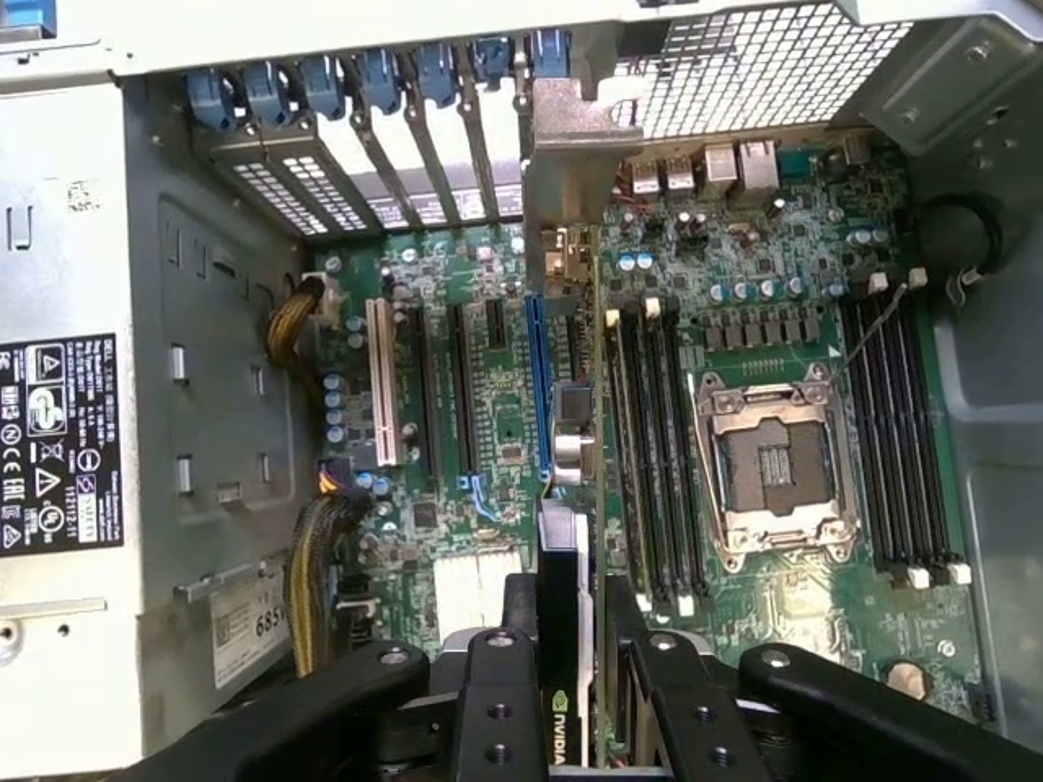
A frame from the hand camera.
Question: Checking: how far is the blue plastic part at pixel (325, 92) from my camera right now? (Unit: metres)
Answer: roughly 0.221 meters

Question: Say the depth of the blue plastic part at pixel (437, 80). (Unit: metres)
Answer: roughly 0.220 meters

